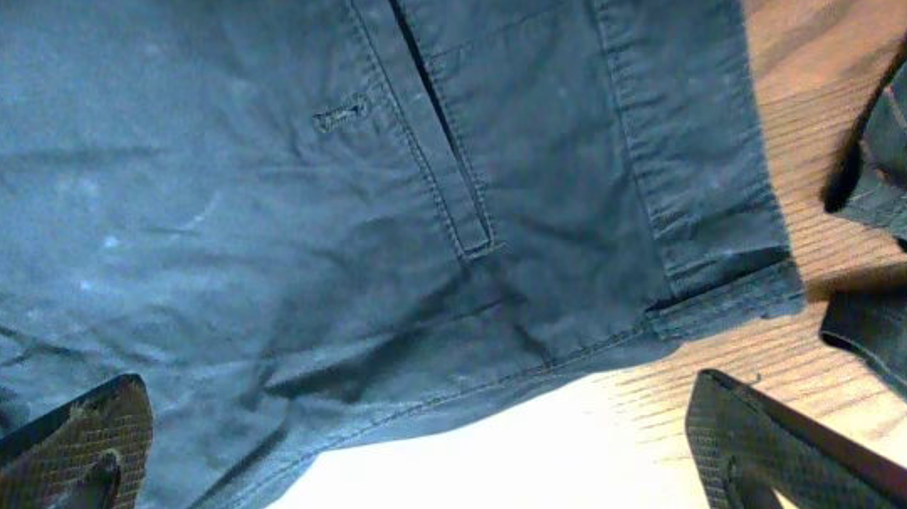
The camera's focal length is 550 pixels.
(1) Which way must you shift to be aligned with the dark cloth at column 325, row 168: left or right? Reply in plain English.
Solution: In the photo, the dark cloth at column 325, row 168 is found to the left of the gripper.
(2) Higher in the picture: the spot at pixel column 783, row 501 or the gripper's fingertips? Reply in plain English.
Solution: The gripper's fingertips are higher in the picture.
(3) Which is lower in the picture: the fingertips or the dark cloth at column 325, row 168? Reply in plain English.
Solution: The fingertips are lower in the picture.
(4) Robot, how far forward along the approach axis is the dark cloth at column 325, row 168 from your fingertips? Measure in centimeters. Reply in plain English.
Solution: In the gripper's forward direction, the gap from the tips to the dark cloth at column 325, row 168 measures 13.3 cm.
